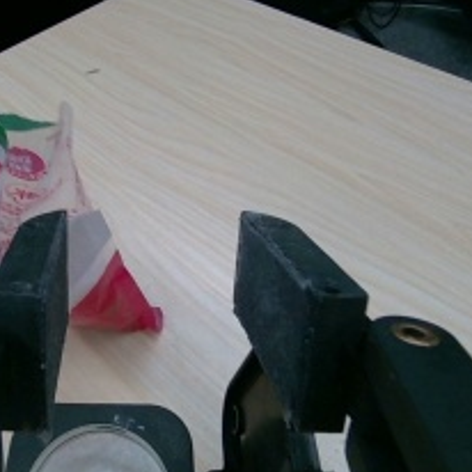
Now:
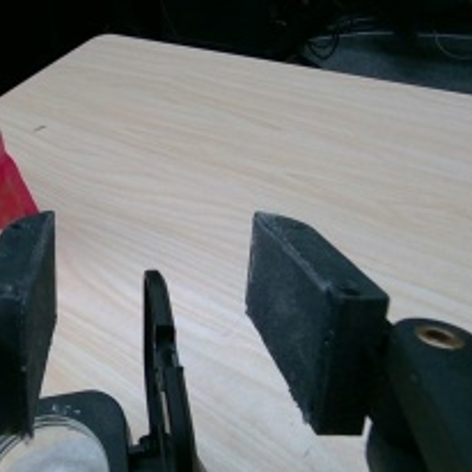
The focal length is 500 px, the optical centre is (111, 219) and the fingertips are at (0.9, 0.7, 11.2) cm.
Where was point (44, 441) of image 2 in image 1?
[93, 444]
